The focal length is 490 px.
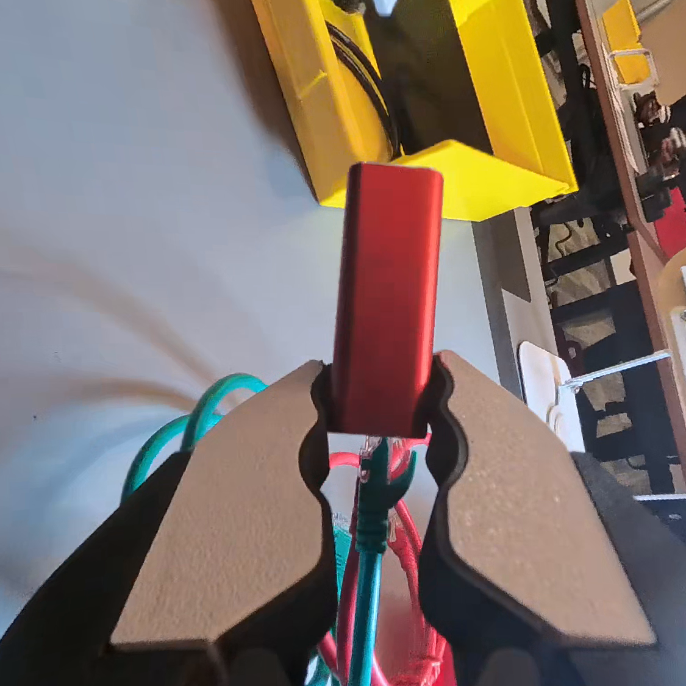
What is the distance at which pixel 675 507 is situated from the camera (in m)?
1.341

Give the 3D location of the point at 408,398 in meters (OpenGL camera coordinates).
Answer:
(0.016, -0.014, -0.108)

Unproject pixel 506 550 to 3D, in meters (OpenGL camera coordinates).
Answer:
(0.025, -0.032, -0.069)

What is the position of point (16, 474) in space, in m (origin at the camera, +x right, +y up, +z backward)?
(-0.109, -0.047, -0.174)

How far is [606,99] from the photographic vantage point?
168.3 centimetres

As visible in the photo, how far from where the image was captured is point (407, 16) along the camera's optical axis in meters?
0.423

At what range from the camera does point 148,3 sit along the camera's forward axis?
0.942ft

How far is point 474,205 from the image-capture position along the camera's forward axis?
17.79 inches

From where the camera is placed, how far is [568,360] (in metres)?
2.028

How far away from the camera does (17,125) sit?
0.709ft

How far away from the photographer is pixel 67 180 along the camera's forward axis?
0.223 metres

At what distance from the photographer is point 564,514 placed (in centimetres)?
7.4

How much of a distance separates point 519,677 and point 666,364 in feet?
5.593
